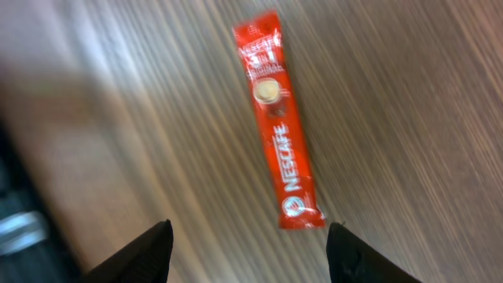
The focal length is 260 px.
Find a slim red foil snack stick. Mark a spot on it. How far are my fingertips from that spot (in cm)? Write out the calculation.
Where the fingertips would meet: at (248, 234), depth ~ 9.5 cm
Slim red foil snack stick: at (257, 34), depth ~ 18.5 cm
Ahead = object depth - fingertip depth = 18.5 - 9.5 = 9.0 cm
Right of the fingertips ~ 0.6 cm
Down from the fingertips ~ -11.2 cm
Total distance = sqrt(ahead**2 + right**2 + down**2) = sqrt(9.0**2 + 0.6**2 + (-11.2)**2) = 14.4 cm
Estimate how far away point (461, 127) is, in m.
0.170
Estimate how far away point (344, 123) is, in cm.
18.2
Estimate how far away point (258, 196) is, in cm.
19.7
